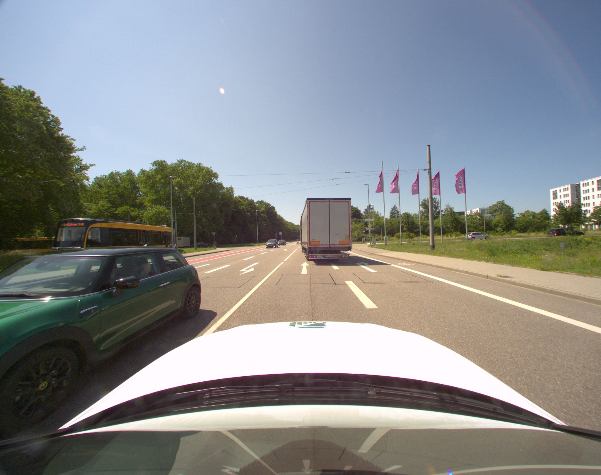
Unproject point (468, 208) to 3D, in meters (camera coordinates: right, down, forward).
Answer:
(26.14, -4.40, 35.95)

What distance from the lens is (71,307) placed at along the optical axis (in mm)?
2221

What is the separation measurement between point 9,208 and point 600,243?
70.2m

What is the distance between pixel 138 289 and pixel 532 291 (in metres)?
8.71

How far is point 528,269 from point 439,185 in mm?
32748

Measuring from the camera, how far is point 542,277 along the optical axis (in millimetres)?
6943

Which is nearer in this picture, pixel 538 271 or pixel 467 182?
pixel 538 271

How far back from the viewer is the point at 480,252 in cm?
1347

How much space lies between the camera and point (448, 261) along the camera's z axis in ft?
38.9

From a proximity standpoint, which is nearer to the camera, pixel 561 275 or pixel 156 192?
pixel 561 275

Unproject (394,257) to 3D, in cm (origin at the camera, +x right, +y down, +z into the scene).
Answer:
(651, 152, 1639)

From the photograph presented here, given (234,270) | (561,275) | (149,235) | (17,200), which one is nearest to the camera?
(561,275)

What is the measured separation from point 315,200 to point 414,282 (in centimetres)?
690

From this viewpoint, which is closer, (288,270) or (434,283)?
(434,283)

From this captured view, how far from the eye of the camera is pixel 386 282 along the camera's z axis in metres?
7.29

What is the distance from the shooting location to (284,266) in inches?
474

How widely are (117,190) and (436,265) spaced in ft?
286

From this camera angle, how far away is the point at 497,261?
35.0ft

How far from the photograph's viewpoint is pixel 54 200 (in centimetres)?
2591

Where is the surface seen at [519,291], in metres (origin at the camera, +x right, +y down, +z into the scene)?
(5.57, 1.42, 5.82)

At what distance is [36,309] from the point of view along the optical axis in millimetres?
2105

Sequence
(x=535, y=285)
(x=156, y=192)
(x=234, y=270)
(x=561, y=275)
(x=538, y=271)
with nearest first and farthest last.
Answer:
(x=535, y=285), (x=561, y=275), (x=538, y=271), (x=234, y=270), (x=156, y=192)

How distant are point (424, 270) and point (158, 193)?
6146 cm
